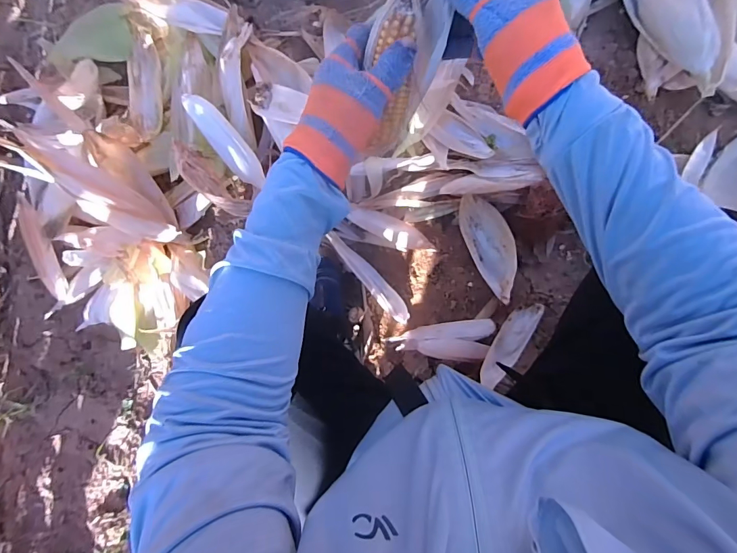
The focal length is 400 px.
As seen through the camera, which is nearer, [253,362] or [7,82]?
[253,362]

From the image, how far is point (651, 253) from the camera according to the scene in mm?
275

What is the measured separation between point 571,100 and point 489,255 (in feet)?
1.62

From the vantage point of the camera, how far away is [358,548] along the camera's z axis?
23.5 centimetres

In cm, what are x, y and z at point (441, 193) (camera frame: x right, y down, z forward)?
(13.4, -15.2, 73.9)

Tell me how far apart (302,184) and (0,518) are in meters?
1.09

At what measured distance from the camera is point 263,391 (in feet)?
1.05

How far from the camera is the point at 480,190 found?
70.8cm

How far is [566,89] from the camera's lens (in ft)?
0.89

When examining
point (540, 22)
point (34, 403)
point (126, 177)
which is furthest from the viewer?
point (34, 403)

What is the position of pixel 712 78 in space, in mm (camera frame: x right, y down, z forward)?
(502, -289, 588)

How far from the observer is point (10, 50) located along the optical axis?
856 millimetres

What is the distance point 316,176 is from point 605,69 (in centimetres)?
64.1

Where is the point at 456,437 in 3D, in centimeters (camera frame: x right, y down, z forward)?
(6.4, 11.7, 29.4)

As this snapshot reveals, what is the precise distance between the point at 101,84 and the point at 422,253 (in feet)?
2.33

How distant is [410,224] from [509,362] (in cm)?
31.8

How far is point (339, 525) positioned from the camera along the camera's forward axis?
252mm

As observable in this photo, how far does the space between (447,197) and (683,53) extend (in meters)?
0.40

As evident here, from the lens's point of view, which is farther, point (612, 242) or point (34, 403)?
point (34, 403)

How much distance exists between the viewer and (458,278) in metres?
0.77

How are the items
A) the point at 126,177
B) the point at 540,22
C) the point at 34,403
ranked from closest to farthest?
1. the point at 540,22
2. the point at 126,177
3. the point at 34,403

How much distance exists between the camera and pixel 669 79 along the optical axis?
656 millimetres

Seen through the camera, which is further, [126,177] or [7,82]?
[7,82]
